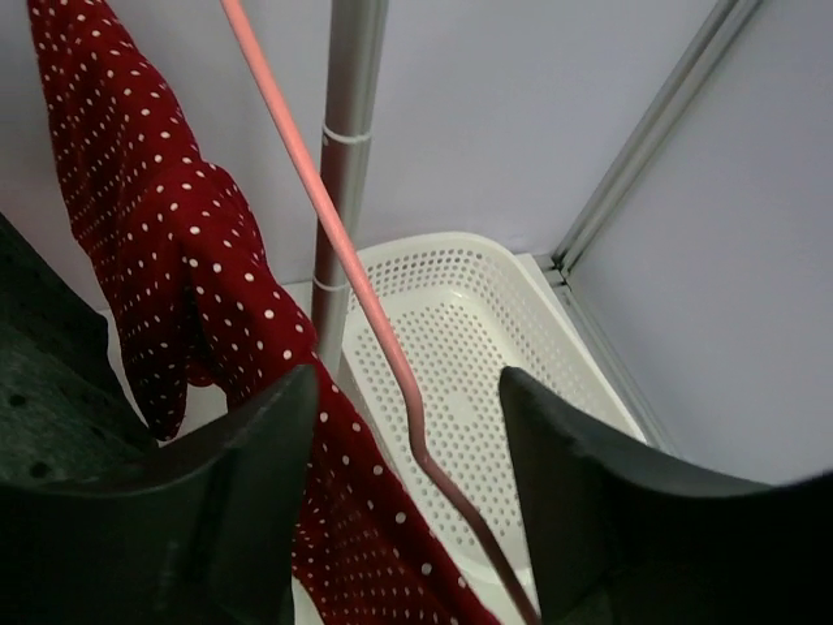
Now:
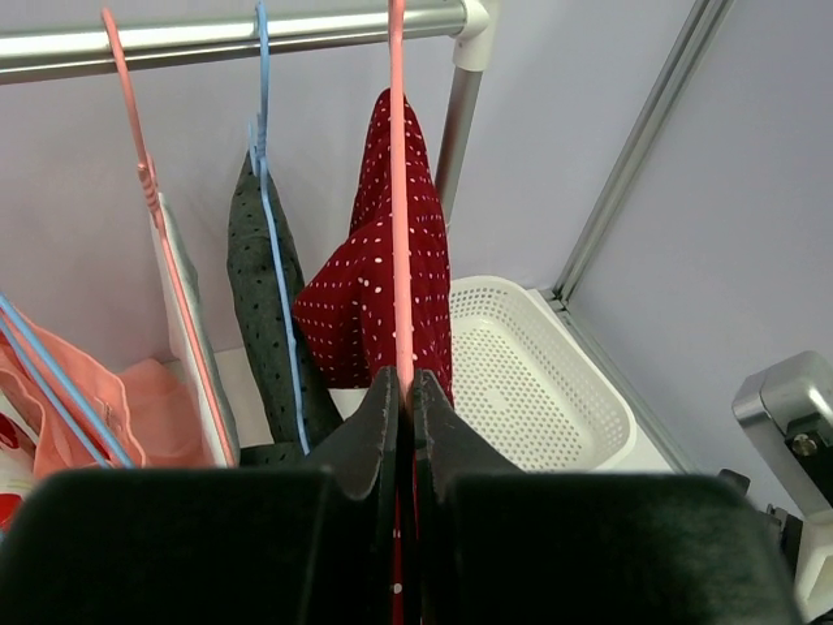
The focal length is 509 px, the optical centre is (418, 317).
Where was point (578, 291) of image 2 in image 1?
[585, 260]
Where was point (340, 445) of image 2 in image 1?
on the gripper
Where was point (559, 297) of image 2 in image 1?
[559, 267]
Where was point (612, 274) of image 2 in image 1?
[634, 243]
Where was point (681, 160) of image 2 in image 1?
[768, 83]
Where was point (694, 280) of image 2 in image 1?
[757, 265]
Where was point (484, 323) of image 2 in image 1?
[457, 297]
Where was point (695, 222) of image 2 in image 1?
[775, 179]
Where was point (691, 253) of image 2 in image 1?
[759, 225]
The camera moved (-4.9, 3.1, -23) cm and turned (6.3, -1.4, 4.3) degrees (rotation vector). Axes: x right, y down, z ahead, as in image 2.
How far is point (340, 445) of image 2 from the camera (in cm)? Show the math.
In image 1: it moves with the camera, so can't triangulate
Depth: about 8.9 cm
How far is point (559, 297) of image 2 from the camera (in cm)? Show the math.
In image 1: (559, 267)
Lens distortion: small
With the camera's turn undone = (559, 267) rotated by (-6.3, 1.4, -4.3) degrees = (570, 312)
Shift in y = 312 - 297 = 15 px
Pixels from centre = 312 - 317 = -5 px
Depth = (focal length * move down - pixels from centre * move ahead) / shift = (509 * 3.1 - (-5) * (-23)) / 15 = (1577.9 - 115) / 15 = 1462.9 / 15 = 97.5 cm
